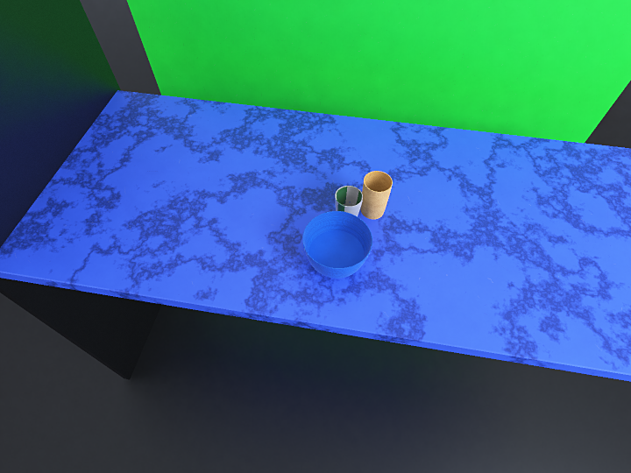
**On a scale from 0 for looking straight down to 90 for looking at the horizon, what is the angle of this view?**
35 degrees

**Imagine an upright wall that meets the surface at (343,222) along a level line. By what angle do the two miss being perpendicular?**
78 degrees

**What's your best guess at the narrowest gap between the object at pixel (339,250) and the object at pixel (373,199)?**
44 mm

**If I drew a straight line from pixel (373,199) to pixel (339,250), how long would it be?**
120 mm

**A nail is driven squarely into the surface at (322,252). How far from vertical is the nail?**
0 degrees

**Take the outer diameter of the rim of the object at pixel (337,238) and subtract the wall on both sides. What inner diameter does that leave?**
126 mm

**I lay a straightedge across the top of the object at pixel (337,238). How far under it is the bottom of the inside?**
50 mm

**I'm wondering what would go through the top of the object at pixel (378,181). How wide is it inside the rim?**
53 mm

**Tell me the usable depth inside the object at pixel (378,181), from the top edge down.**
86 mm

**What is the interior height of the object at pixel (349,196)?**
60 mm

